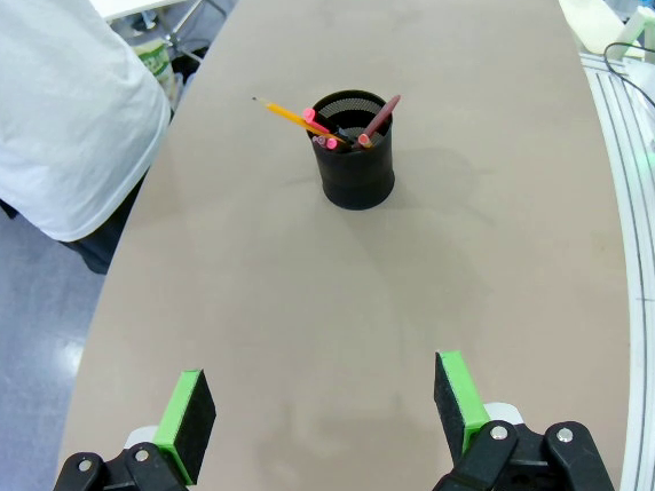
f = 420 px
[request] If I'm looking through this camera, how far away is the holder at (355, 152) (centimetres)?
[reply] 36.6 centimetres.
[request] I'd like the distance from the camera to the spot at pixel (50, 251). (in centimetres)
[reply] 172.6 centimetres.
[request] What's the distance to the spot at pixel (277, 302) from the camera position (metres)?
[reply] The depth is 0.422 metres.
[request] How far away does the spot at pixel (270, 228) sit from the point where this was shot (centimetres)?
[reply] Approximately 46.2 centimetres.
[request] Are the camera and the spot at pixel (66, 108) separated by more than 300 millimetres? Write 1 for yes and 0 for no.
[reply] 1
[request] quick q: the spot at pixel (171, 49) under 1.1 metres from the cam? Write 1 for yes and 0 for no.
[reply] 0
